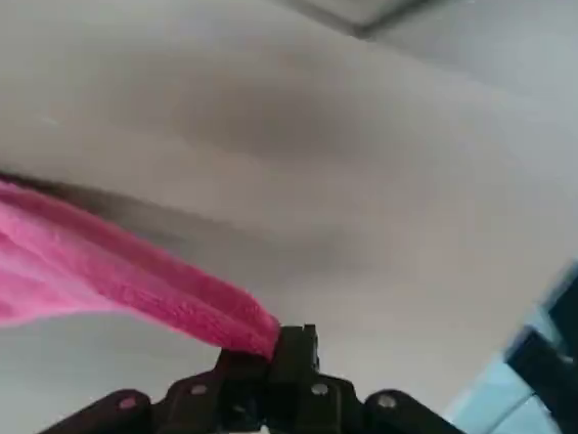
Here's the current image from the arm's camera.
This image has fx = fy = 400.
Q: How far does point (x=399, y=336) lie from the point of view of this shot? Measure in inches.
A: The camera is 11.1 in from point (x=399, y=336).
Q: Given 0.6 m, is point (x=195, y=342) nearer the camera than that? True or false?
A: True
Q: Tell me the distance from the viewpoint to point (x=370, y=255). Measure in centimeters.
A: It's roughly 24.4 cm from the lens.
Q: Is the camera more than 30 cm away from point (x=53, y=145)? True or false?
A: False
